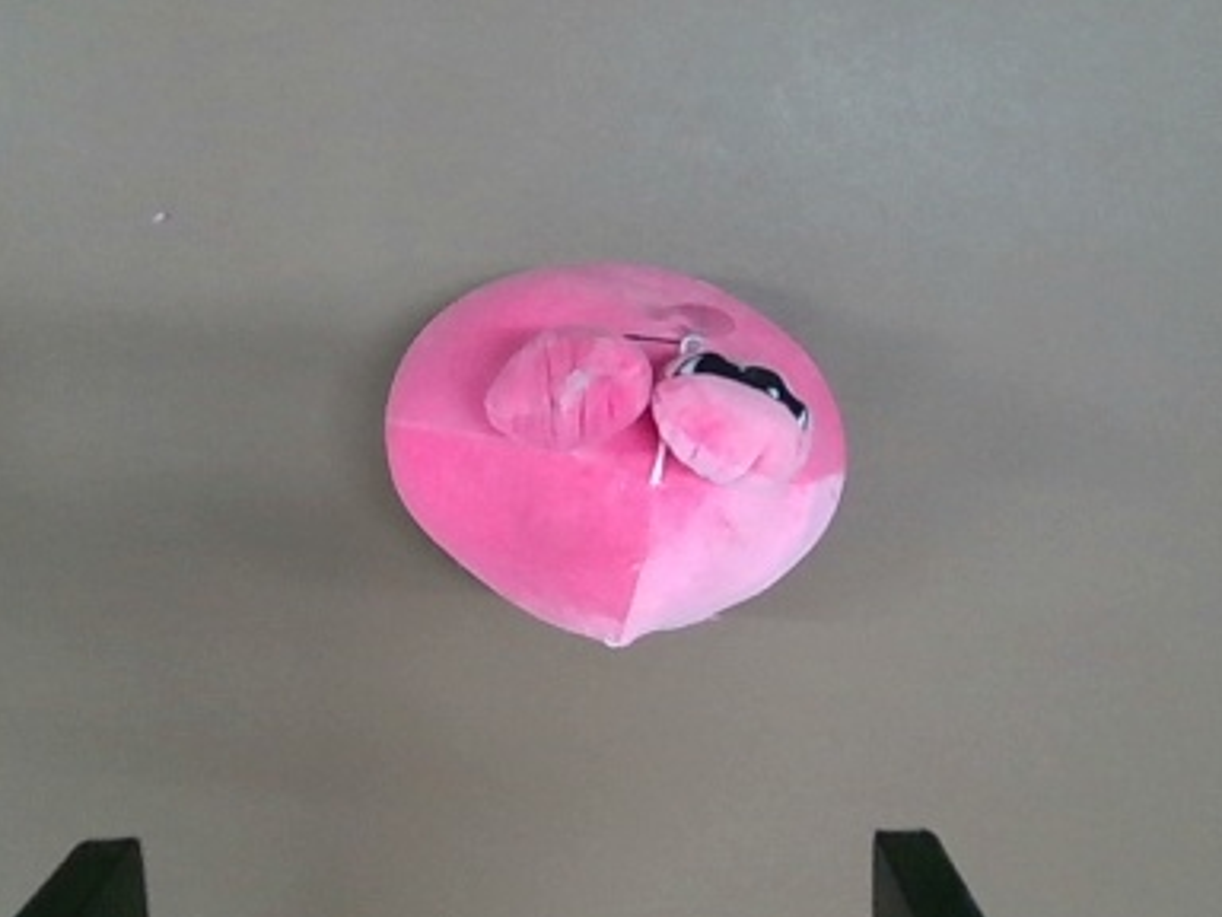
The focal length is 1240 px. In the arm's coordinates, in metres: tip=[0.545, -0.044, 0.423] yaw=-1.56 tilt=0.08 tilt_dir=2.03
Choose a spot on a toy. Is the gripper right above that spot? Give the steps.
Toy: pixel (618, 469)
Spot straight below the gripper: (607, 468)
Offset right in the image: about 0.004 m
Offset up in the image: about -0.001 m
Image right, in the arm's axes = (cos(yaw), sin(yaw)) = (cos(-1.56), sin(-1.56)) = (0.011, -1.000)
Image up, in the arm's axes = (-sin(yaw), cos(yaw)) = (1.000, 0.011)
Move = offset right * image right + offset up * image up = 0.004 * (0.011, -1.000) + (-0.001) * (1.000, 0.011) = (-0.001, -0.004) m
Goal = tip + move = (0.545, -0.044) + (-0.001, -0.004) = (0.544, -0.048) m
Length of the move = sqrt((-0.001)^2 + (-0.004)^2) = 0.004 m
Lined up (within 0.02 m)? 0.004 < 0.02, so yes
